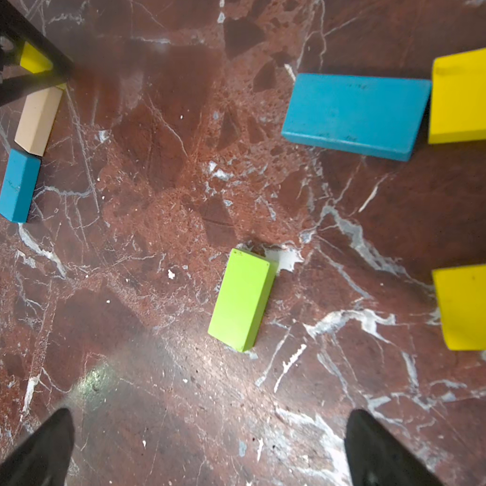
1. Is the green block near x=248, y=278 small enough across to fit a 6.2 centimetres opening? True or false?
true
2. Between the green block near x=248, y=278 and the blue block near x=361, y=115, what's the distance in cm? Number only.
9.3
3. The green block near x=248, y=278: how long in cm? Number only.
5.0
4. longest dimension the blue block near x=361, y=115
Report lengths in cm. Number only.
5.9
